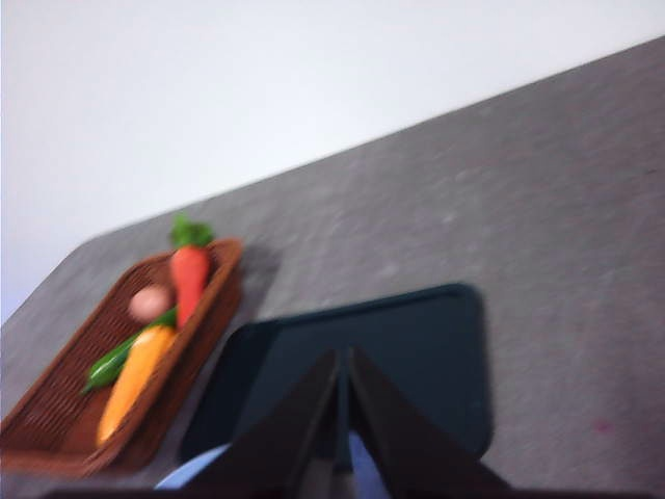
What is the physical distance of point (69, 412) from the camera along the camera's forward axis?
51.8cm

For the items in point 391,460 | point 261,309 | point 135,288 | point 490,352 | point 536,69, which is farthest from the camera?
point 536,69

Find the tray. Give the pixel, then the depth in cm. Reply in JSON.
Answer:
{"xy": [416, 353], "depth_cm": 38.1}

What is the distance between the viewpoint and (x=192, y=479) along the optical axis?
0.225ft

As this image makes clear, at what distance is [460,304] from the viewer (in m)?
0.401

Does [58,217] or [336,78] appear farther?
[58,217]

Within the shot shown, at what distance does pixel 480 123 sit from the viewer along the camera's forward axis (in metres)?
0.653

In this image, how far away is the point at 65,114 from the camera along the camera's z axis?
84.9cm

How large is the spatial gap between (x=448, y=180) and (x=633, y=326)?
293 mm

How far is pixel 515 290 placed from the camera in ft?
1.282

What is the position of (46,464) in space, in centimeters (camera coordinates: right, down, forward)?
(-24.3, 17.9, 38.7)

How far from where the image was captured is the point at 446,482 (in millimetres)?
66

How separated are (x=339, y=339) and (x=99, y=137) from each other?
2.245 feet

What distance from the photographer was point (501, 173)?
533 millimetres

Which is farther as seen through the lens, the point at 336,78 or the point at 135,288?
the point at 336,78

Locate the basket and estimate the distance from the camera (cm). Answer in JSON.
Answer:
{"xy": [61, 417], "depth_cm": 51.0}

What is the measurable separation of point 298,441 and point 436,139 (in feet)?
2.105

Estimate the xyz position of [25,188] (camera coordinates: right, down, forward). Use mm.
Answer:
(-652, -123, 973)

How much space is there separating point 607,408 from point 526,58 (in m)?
0.530
